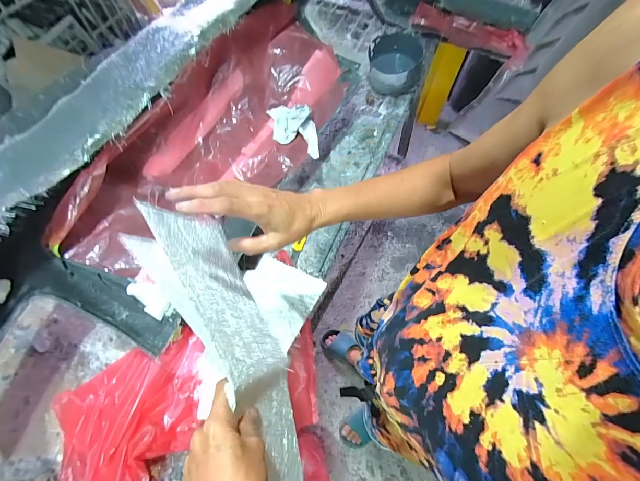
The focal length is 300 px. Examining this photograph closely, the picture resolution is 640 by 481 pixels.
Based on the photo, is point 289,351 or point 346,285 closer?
point 289,351

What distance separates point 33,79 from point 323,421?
1750mm

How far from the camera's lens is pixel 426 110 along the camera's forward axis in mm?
1829

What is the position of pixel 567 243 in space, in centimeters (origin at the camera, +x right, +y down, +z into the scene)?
(15.7, 0.2, 19.2)

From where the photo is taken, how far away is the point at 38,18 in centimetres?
140.2

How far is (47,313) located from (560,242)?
35.91 inches

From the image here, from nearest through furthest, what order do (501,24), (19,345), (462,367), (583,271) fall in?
(583,271) < (462,367) < (19,345) < (501,24)

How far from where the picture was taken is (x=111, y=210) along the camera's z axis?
584mm

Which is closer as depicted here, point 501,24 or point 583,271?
point 583,271

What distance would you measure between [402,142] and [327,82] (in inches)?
34.22

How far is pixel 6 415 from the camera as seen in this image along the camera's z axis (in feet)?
1.93

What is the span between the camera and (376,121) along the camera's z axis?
0.92 m

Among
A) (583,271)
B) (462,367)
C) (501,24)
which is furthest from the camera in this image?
(501,24)

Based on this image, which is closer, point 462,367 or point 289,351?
point 462,367

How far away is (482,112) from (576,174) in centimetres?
178.9

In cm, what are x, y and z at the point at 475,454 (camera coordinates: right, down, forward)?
(13.2, 18.2, 25.8)

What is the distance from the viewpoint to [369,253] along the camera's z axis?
152.1 centimetres

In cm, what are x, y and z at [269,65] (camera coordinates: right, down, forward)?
(-13.2, -45.9, 79.6)

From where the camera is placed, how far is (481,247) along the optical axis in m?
0.26

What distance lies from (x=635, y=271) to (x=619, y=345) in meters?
0.04

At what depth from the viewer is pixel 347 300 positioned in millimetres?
1433

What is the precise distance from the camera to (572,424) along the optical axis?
0.18 m

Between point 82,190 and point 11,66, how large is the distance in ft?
3.55
